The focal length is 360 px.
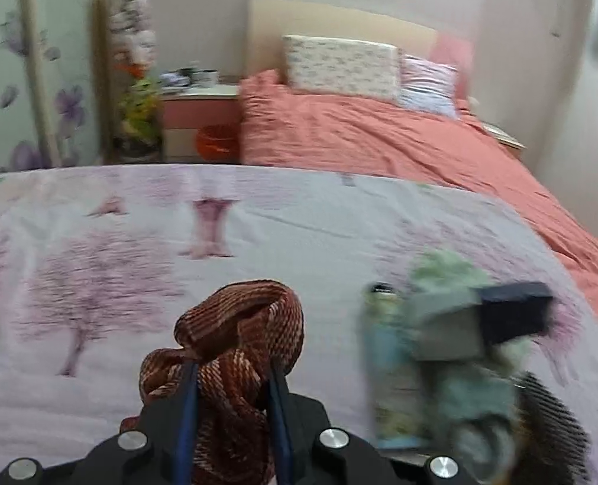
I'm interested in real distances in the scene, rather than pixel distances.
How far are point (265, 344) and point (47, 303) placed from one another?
0.631 ft

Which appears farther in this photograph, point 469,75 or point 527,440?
point 469,75

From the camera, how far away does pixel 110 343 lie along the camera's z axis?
0.197 meters

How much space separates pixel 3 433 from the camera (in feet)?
0.421

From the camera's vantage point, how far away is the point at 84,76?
158.9 centimetres

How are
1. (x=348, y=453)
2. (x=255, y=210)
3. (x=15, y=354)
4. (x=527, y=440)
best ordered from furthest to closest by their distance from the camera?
(x=255, y=210) > (x=15, y=354) > (x=527, y=440) > (x=348, y=453)

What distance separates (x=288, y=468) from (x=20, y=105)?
5.110ft

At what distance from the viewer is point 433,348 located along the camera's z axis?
0.199m

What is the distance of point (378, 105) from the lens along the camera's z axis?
188.0 centimetres

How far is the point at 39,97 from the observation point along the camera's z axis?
1145mm

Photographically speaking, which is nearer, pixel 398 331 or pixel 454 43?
pixel 398 331

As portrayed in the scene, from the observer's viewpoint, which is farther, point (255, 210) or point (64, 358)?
point (255, 210)

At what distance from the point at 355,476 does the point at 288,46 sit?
82.13 inches

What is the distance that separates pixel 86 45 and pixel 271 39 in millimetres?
1035

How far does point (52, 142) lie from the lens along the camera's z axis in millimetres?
1299

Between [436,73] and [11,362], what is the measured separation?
245.4 centimetres

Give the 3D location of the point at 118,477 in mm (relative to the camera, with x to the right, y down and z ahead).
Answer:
(-34, 46, 54)

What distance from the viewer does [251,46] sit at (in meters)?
1.884

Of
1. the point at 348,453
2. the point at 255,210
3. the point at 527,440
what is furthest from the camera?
the point at 255,210

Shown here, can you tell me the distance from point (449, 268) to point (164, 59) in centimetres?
218.5

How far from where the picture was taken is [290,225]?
333 millimetres

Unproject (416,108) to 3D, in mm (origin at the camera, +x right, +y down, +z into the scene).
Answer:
(711, -792, 1969)

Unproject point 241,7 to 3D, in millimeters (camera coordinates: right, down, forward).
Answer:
(-267, -1405, 1813)
